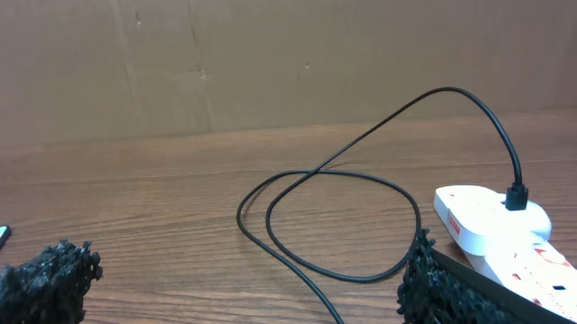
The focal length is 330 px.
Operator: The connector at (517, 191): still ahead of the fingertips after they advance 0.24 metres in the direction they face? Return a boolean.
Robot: false
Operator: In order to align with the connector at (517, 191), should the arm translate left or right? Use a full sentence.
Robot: To center on the connector at (517, 191), the arm must translate right.
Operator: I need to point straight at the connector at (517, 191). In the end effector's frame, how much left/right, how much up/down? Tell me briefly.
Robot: Go 0.218 metres right and 0.078 metres down.
